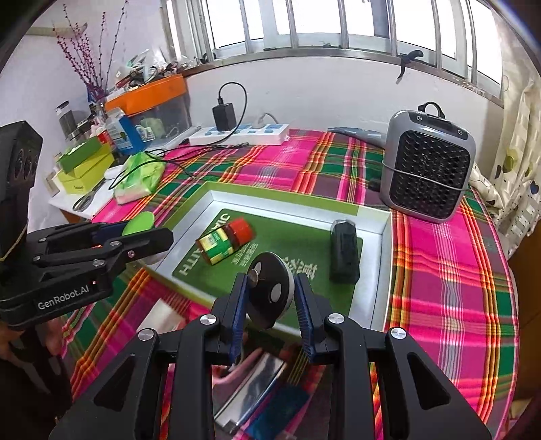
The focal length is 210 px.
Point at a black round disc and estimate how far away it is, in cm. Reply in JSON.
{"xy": [269, 291], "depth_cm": 10.9}
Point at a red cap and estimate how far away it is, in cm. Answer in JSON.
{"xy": [241, 230], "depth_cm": 21.9}
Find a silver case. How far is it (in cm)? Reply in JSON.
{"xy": [254, 386], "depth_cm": 12.2}
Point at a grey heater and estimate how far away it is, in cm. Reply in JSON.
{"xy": [428, 169], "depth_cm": 17.6}
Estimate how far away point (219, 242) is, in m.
0.206
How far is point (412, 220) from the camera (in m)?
0.224
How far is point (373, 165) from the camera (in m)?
0.328
